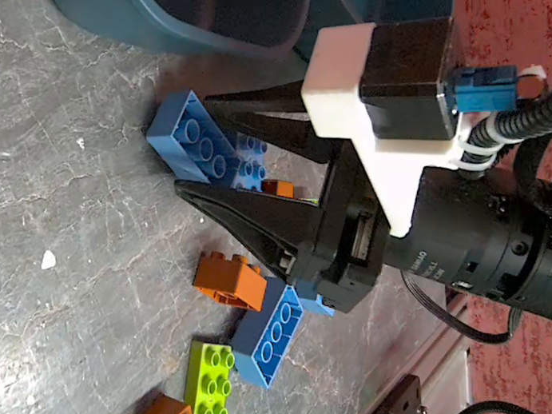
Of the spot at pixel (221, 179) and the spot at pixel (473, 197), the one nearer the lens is the spot at pixel (473, 197).
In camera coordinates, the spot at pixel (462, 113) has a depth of 21.5 cm.
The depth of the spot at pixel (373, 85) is 20.0 cm.
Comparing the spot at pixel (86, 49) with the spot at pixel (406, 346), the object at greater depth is the spot at pixel (406, 346).
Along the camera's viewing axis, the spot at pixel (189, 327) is 35.3 cm out.
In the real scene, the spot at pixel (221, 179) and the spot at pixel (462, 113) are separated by 15.9 cm, point to point.
